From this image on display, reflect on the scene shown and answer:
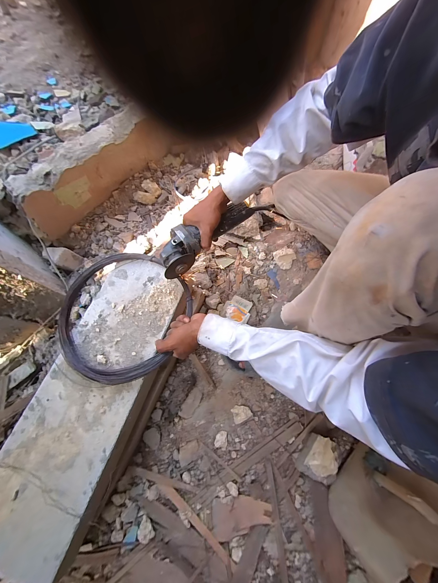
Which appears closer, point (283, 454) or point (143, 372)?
point (143, 372)

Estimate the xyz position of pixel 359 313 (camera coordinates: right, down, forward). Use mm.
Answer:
(152, 24, 227)

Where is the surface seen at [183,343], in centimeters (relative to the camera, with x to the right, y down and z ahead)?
(-6.9, 10.2, 41.2)

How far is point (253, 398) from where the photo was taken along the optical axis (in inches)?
21.57

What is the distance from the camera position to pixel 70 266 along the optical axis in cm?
68.0

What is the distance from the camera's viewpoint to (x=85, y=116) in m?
0.80

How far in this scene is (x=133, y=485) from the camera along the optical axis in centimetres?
45.4

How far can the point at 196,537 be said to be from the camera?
447 mm

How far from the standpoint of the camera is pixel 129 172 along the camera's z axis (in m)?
0.74

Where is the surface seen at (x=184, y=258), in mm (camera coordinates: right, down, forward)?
(-75, -71, 459)

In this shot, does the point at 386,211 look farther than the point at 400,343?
No

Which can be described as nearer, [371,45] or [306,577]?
[371,45]

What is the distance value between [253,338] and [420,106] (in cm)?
34.3

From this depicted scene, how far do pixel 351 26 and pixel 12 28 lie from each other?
1848mm

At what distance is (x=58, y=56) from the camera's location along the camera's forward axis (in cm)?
100.9

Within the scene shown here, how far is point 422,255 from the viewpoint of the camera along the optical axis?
155 mm

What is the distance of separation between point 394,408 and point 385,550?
29.4 cm

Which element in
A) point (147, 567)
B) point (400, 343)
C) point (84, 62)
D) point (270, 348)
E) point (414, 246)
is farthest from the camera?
point (84, 62)

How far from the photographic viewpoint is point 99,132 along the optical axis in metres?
0.63

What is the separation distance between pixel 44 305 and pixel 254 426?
2.148ft

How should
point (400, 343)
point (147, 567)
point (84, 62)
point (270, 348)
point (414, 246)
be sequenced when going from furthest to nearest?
point (84, 62)
point (147, 567)
point (270, 348)
point (400, 343)
point (414, 246)

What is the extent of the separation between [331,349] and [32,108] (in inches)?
53.22

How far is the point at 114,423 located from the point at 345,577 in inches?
21.86
